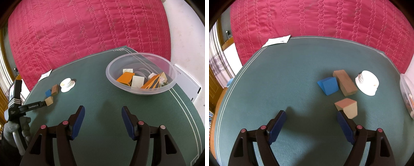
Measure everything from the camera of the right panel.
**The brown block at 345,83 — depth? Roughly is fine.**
Close to 14 cm.

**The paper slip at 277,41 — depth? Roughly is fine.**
Close to 33 cm.

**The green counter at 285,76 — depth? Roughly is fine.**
Close to 18 cm.

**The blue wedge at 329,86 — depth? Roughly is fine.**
Close to 14 cm.

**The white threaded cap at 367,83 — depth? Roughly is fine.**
Close to 13 cm.

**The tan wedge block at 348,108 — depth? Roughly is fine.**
Close to 11 cm.

